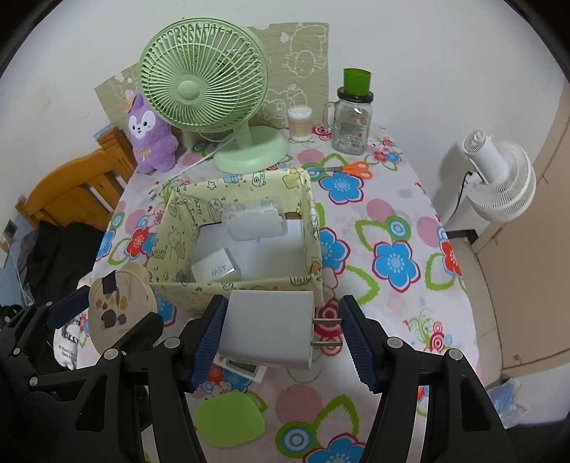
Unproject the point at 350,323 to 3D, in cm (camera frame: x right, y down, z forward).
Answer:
(3.1, 3.7, 9.3)

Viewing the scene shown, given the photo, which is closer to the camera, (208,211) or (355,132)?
(208,211)

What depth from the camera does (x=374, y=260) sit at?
0.991ft

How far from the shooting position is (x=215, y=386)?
0.23 metres

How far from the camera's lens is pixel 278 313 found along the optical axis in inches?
3.95

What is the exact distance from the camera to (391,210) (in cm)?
34.6

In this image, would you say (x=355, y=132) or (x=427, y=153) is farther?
(x=427, y=153)

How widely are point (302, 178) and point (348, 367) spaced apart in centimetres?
24.5

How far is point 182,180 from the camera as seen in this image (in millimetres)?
445

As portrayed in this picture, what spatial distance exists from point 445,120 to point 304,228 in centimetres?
61.7

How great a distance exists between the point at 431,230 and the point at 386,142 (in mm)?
260

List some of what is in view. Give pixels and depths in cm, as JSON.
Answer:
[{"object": "white plug adapter", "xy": [265, 327], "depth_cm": 9.8}, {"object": "small white box", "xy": [214, 268], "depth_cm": 27.9}]

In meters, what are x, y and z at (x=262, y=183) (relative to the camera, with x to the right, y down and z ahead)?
(-0.027, -0.079, 0.282)

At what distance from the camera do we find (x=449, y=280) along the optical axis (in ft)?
0.88

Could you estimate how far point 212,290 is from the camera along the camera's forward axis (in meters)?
0.20

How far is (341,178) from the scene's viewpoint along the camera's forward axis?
39.6 cm

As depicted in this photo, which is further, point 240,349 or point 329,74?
point 329,74

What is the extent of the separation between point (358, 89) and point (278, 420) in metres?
0.52
